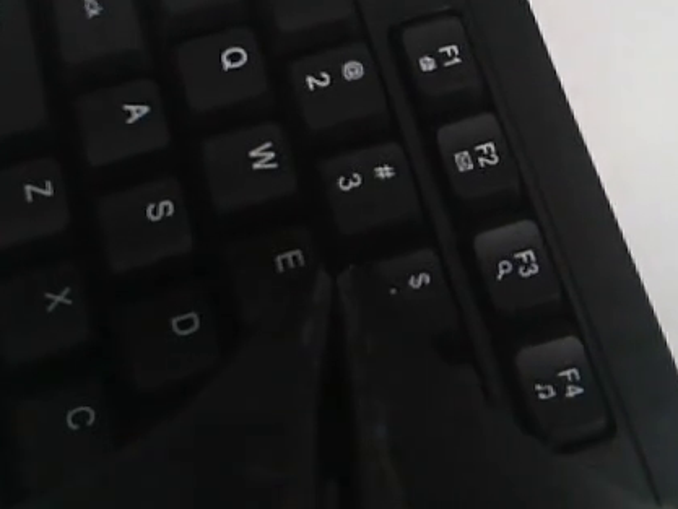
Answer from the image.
Q1. How far to the side of the end effector does the keyboard at pixel (x=137, y=111) lie?
A1. It's 3.4cm to the left.

Q2. What's the distance from my viewpoint to the keyboard at pixel (x=137, y=111)?
A2. 14.2cm.

Q3. vertical distance from gripper axis to the keyboard at pixel (x=137, y=111) (tool frame)?
A3. Approximately 2.9cm up.

